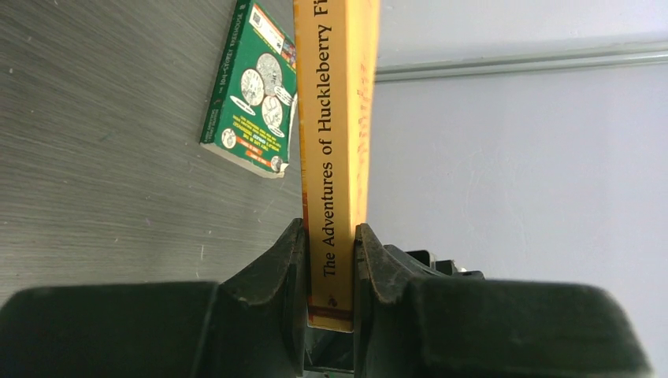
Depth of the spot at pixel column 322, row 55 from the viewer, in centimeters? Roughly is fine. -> The spot at pixel column 322, row 55 sits about 10cm away.
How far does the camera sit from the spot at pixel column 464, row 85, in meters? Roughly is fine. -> That's 0.73m.
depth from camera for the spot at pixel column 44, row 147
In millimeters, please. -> It's roughly 250mm from the lens.
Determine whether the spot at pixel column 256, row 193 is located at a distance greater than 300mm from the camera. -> yes
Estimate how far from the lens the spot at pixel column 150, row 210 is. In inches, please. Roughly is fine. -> 13in from the camera.
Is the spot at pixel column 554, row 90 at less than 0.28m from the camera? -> no
